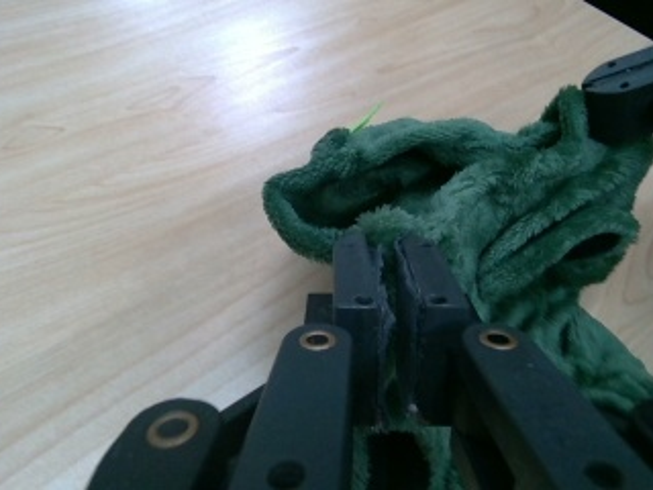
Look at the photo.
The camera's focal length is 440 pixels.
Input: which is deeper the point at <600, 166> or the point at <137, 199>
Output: Between the point at <600, 166> and the point at <137, 199>, the object deeper in the scene is the point at <137, 199>.
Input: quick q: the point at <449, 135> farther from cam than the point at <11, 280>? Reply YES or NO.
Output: NO.
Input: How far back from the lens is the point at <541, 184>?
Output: Relative to the camera, the point at <541, 184> sits at a depth of 14.8 centimeters.
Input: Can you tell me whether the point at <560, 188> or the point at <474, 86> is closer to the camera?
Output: Depth-wise, of the point at <560, 188> and the point at <474, 86>, the nearer is the point at <560, 188>.
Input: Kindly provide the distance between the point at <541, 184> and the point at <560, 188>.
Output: A string stretched from the point at <541, 184> to the point at <560, 188> would measure 0.9 centimeters.
